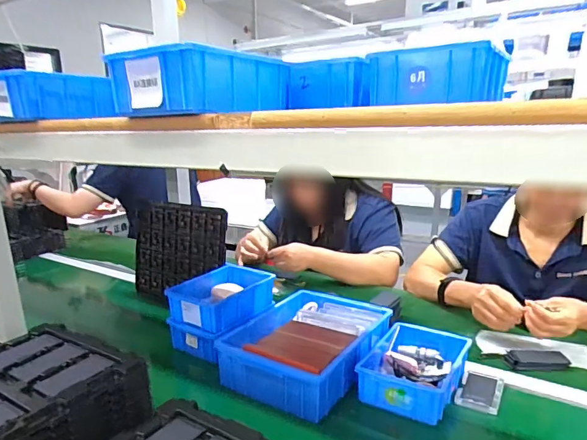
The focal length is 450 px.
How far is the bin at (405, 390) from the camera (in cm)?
74.8
